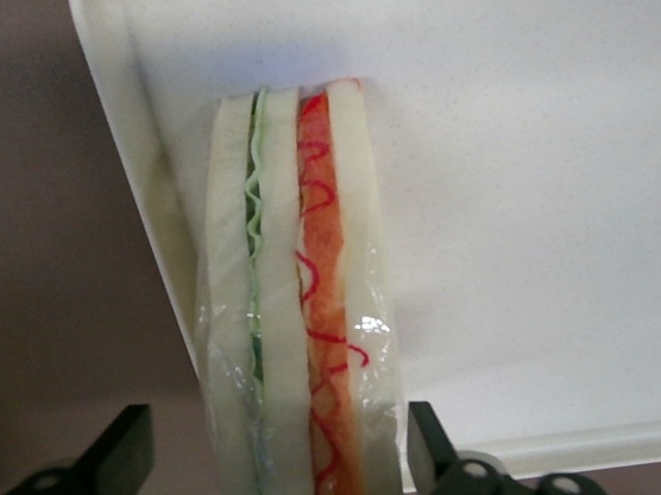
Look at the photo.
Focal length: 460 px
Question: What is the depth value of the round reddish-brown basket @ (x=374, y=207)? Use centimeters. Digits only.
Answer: No round reddish-brown basket in this image.

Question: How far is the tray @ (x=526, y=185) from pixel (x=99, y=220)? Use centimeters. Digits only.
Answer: 16.2

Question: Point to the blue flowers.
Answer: Not in this picture.

